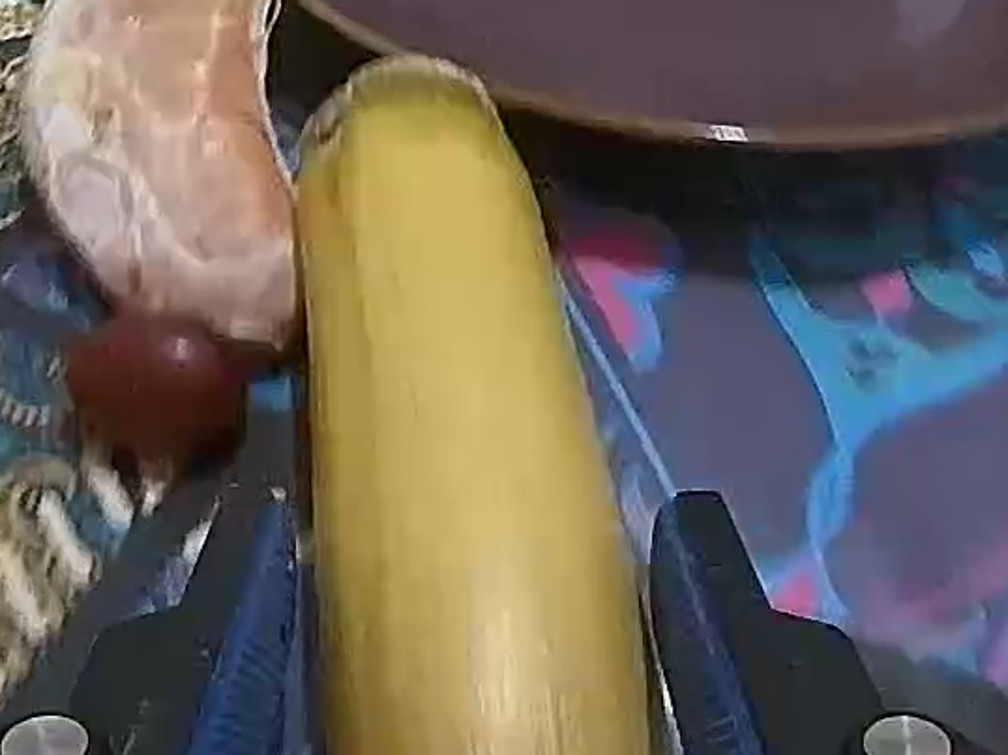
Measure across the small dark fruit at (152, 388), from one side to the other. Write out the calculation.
Physical size ≈ 2.0 cm
Edge pixels: (139, 458), (167, 318)
Size in pixels = √((167 - 139)² + (458 - 318)²) = 143 px
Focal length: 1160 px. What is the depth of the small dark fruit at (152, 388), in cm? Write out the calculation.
Distance from the camera = focal length × physical size / size in pixels = 1160 × 2.0 / 143 = 16.2 cm
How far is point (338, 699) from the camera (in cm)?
10.6
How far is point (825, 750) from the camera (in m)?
0.078
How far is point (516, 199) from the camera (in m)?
0.156
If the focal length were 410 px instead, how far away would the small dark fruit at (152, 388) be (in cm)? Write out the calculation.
Distance from the camera = focal length × physical size / size in pixels = 410 × 2.0 / 143 = 5.7 cm
